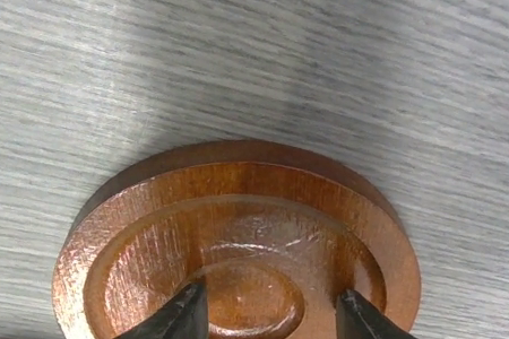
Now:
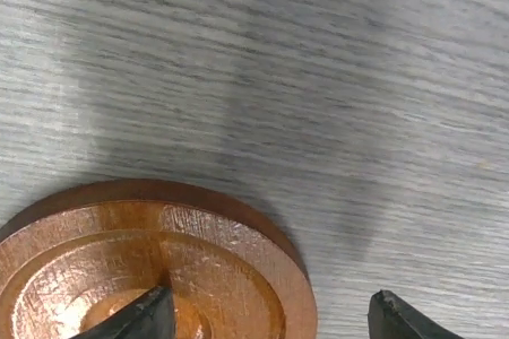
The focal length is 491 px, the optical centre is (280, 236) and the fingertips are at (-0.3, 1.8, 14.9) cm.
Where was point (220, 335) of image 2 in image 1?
[312, 316]
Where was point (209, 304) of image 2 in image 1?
[308, 283]
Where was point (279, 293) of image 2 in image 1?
[387, 277]
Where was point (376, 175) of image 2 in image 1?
[506, 157]
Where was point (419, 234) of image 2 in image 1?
out of view
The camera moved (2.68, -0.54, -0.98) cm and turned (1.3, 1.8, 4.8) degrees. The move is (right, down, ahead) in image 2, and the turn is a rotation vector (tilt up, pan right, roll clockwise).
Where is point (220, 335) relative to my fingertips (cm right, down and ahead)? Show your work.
Match in image 1: (312, 316)
Lens distortion: small
With the camera's turn undone = (312, 316) rotated by (-1.3, -1.8, -4.8) degrees = (304, 325)
Shift in x = 304 - 220 = 84 px
Pixels from centre = 304 - 280 = 24 px
Depth = (focal length · move right - pixels from centre · move ahead) / shift = (491 · 2.68 - 24 · (-0.98)) / 84 = (1315.88 - (-23.52)) / 84 = 1339.4 / 84 = 15.9 cm
Right of the camera = (x - centre x) · depth / focal length = (220 - 280) · 15.9 / 491 = -1.9 cm
Down from the camera = (y - centre y) · depth / focal length = (335 - 236) · 15.9 / 491 = 3.2 cm
Offset = (right, down, depth) - fingertips = (-1.9, 3.2, 15.9) - (-0.3, 1.8, 14.9) = (-1.6, 1.4, 1.0) cm
Would closing now pinch that exact spot? maybe
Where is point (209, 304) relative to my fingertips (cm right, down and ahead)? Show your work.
Match in image 1: (308, 283)
Lens distortion: small
With the camera's turn undone = (308, 283) rotated by (-1.3, -1.8, -4.8) degrees = (297, 292)
Shift in x = 297 - 209 = 88 px
Pixels from centre = 297 - 280 = 17 px
Depth = (focal length · move right - pixels from centre · move ahead) / shift = (491 · 2.68 - 17 · (-0.98)) / 88 = (1315.88 - (-16.66)) / 88 = 1332.54 / 88 = 15.1 cm
Right of the camera = (x - centre x) · depth / focal length = (209 - 280) · 15.1 / 491 = -2.2 cm
Down from the camera = (y - centre y) · depth / focal length = (304 - 236) · 15.1 / 491 = 2.1 cm
Offset = (right, down, depth) - fingertips = (-2.2, 2.1, 15.1) - (-0.3, 1.8, 14.9) = (-1.9, 0.3, 0.2) cm
Would closing now pinch that exact spot? yes
